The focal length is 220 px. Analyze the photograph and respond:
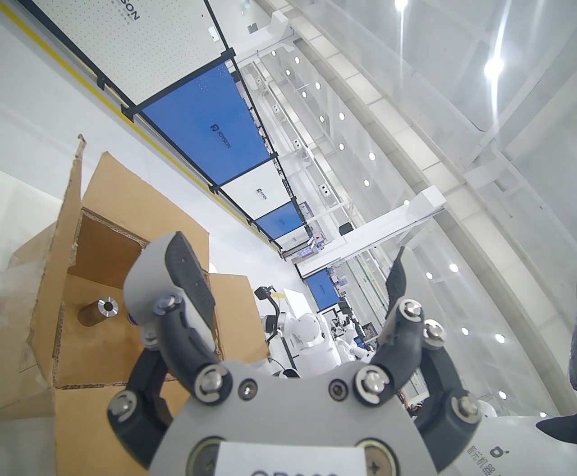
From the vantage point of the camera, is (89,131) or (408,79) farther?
(408,79)

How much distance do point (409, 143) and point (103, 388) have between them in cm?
662.9

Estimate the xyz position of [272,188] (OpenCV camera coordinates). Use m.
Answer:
(-0.367, -0.915, 3.960)

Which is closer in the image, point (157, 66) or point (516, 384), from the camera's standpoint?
point (157, 66)

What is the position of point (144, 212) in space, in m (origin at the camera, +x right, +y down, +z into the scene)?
(-0.283, -0.050, 0.401)

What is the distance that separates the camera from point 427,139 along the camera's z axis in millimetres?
5299

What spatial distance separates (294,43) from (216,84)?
7.639 meters

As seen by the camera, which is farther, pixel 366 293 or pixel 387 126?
pixel 366 293

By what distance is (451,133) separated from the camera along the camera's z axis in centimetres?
474.4

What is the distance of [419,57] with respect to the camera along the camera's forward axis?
4.493 meters

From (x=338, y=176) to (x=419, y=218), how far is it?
344.6 cm

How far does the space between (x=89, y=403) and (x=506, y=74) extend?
5695 millimetres

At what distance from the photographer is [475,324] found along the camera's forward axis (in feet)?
18.543

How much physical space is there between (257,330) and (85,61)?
2456 mm

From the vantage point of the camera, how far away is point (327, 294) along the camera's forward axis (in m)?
6.840

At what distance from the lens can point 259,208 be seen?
14.120 feet

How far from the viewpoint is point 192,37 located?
1.698 meters

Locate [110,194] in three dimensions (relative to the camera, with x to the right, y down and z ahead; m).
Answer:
(-0.300, -0.073, 0.339)

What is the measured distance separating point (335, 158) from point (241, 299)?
27.664 ft

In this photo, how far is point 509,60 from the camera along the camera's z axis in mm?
3041

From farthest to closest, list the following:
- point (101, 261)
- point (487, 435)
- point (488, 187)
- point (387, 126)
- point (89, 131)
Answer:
point (387, 126)
point (488, 187)
point (89, 131)
point (101, 261)
point (487, 435)

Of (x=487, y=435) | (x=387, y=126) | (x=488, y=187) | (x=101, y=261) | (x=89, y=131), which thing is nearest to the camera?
(x=487, y=435)

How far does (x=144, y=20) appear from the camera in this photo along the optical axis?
1474mm
